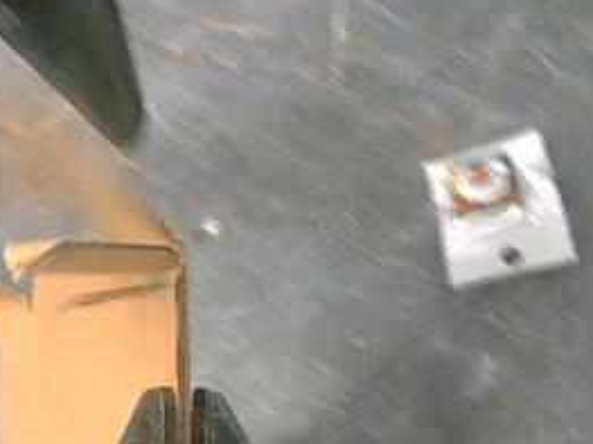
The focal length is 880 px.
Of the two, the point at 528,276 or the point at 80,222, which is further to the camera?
the point at 80,222

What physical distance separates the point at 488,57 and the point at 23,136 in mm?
278

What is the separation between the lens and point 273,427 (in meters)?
0.40

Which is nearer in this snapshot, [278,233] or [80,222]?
[278,233]

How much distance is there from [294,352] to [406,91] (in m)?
0.14

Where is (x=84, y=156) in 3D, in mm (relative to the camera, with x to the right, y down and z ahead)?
(-124, -38, 512)

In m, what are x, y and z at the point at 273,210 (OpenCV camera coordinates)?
(-0.012, -0.005, 0.447)

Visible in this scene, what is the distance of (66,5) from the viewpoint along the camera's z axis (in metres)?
0.23

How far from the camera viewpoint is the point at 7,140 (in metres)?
0.54

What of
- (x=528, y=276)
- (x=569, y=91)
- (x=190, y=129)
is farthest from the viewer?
(x=190, y=129)

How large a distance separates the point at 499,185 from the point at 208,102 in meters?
0.17

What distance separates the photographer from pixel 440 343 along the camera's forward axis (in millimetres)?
388

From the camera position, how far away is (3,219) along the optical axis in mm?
516

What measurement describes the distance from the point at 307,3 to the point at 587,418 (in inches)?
10.37

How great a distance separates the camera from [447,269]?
402 millimetres

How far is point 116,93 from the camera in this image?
23.6 centimetres

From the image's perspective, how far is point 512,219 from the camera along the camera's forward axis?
393 millimetres
